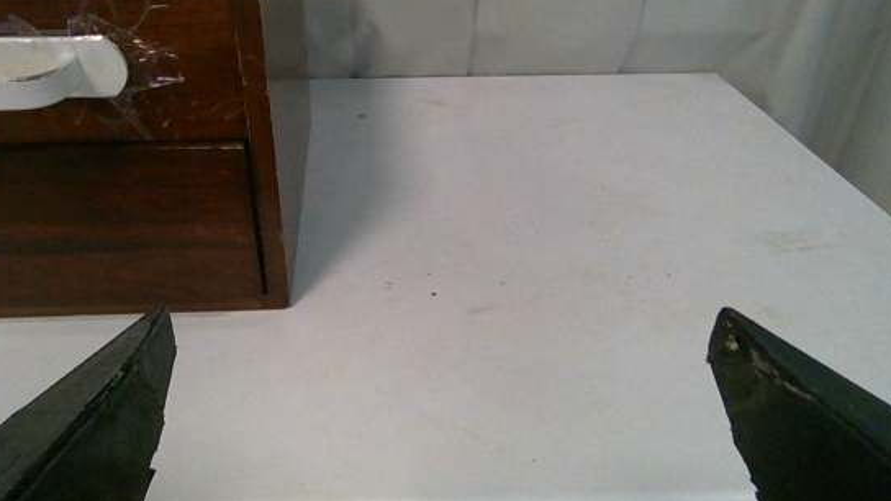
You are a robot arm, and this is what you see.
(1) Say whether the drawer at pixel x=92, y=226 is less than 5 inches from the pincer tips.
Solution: No
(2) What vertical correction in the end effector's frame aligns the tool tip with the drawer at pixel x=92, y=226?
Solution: Down: 5.1 inches
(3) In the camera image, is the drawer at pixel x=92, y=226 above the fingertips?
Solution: Yes
